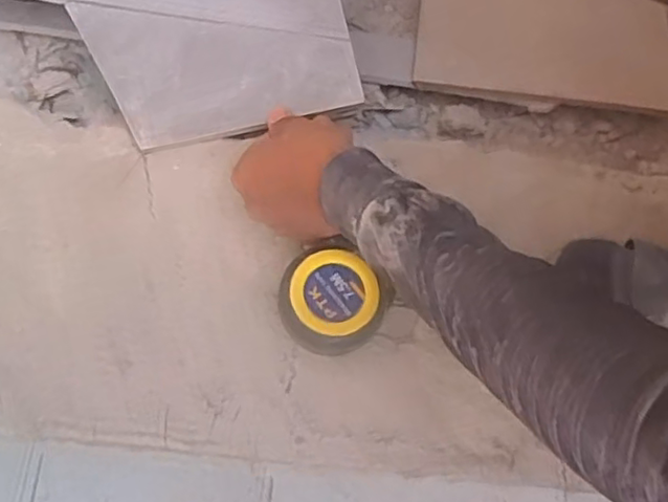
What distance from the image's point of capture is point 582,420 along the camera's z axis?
265 millimetres

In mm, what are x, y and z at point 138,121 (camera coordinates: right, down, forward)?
(-147, -98, 506)

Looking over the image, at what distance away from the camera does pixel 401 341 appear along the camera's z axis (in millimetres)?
472

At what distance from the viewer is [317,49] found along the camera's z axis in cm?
51.8

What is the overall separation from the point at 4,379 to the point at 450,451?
0.302 m

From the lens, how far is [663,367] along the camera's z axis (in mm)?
266

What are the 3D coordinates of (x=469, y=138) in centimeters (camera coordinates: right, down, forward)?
(11.6, -9.6, 58.6)

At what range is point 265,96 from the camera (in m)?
0.509

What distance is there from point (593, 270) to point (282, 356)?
0.714 feet

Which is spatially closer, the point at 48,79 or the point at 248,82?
the point at 248,82

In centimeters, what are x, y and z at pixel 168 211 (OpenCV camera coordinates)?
(-12.1, -2.9, 49.4)

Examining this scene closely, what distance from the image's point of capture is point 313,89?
19.99 inches

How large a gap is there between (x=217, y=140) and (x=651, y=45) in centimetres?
41.0

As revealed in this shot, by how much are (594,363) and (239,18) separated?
381mm

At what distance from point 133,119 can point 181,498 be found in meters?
0.323

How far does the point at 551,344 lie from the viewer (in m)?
0.286

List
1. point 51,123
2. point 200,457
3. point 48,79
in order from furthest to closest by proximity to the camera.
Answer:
point 48,79
point 51,123
point 200,457

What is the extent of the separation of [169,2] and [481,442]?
0.401m

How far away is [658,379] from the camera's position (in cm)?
26.1

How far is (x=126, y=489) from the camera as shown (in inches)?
23.05

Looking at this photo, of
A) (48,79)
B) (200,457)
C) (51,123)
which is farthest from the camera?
(48,79)

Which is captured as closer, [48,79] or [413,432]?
[413,432]

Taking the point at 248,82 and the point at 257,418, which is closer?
the point at 257,418
